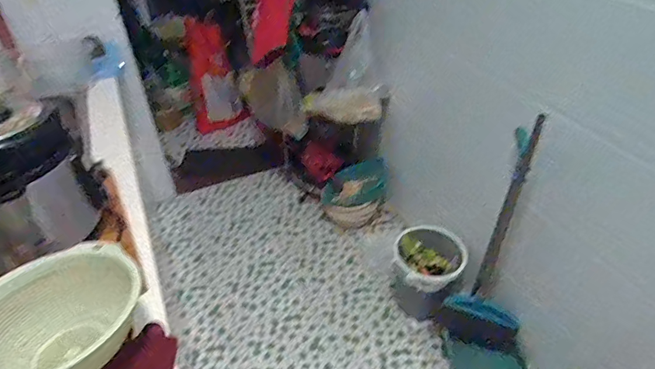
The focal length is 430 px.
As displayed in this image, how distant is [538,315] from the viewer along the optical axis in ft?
4.82

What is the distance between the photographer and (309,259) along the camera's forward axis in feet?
6.71

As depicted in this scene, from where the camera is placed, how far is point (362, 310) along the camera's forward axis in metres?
1.81

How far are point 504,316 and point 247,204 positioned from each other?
1419mm

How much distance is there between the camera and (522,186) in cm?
123.1

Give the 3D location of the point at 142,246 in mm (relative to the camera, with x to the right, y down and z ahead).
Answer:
(-390, 131, 910)

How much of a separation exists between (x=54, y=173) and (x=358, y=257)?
1.42 metres

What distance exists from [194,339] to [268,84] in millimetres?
1172

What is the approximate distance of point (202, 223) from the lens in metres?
2.28

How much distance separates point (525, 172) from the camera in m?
1.22

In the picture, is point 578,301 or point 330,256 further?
point 330,256

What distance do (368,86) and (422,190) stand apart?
54.7cm

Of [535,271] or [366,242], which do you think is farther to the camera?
[366,242]

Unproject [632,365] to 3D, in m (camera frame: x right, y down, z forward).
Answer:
(0.913, 0.541, 1.295)

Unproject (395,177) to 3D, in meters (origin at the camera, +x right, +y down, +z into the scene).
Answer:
(0.328, -0.035, 2.087)

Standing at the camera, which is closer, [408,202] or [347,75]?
[347,75]

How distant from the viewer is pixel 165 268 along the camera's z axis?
2010 millimetres

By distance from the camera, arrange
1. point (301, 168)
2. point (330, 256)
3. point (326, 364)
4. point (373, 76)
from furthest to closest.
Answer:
point (301, 168) → point (330, 256) → point (373, 76) → point (326, 364)

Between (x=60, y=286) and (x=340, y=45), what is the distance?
1.49 metres

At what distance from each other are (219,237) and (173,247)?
0.747ft

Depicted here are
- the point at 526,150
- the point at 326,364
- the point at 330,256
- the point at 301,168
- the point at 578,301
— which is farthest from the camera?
the point at 301,168

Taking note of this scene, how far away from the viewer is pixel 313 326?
175.0cm

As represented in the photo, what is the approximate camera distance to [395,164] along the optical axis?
80.47 inches
